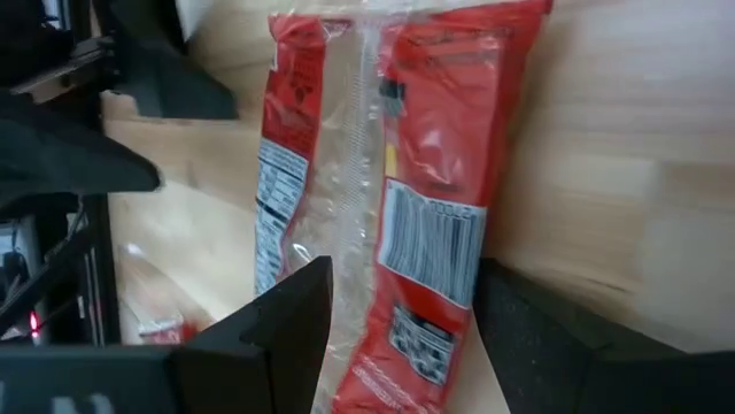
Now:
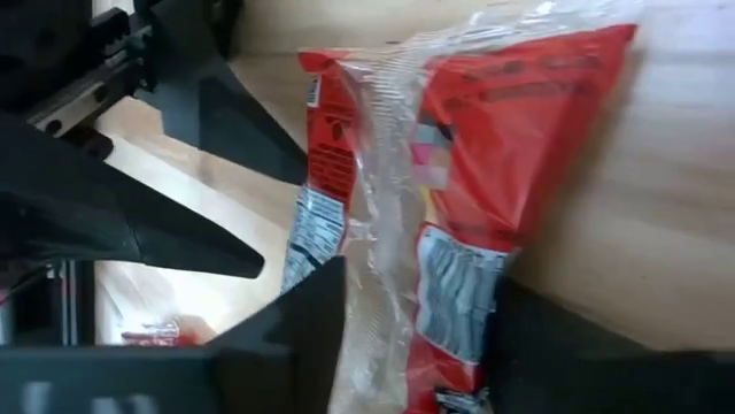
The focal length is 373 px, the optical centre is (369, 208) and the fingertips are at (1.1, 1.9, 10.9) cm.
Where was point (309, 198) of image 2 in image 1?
[269, 150]
